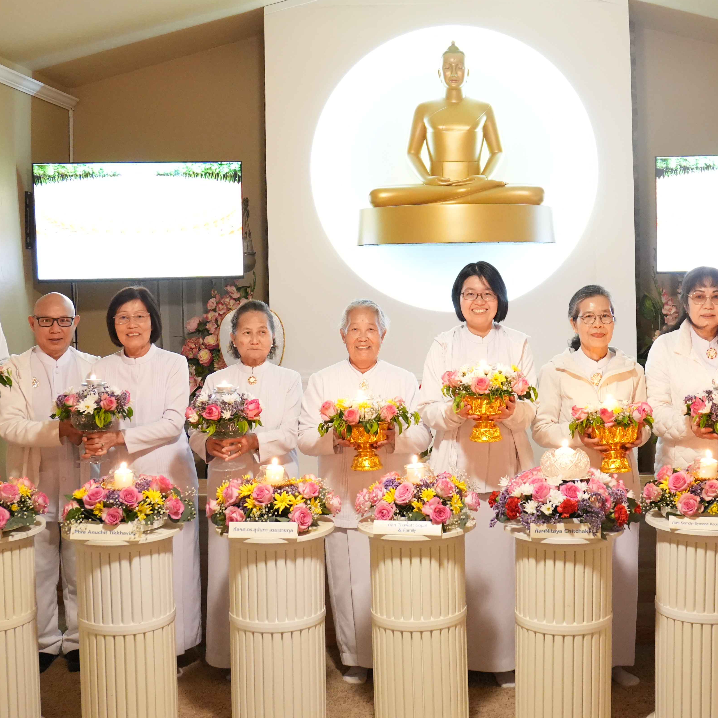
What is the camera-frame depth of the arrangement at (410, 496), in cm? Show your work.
Opposite edges: (357, 492), (480, 505)
True size across the view ≈ 40.9 cm
Size in the image = √((480 − 357)² + (505 − 492)²) = 124 px
Focal length ≈ 970 px
Depth = focal length × true size / size in the image = 970 × 40.9 / 124 = 319.9 cm
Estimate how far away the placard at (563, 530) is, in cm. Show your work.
Opposite edges: (528, 535), (595, 534)
True size across the view ≈ 20.9 cm
Size in the image = √((595 − 528)² + (535 − 534)²) = 67 px
Depth = focal length × true size / size in the image = 970 × 20.9 / 67 = 302.6 cm
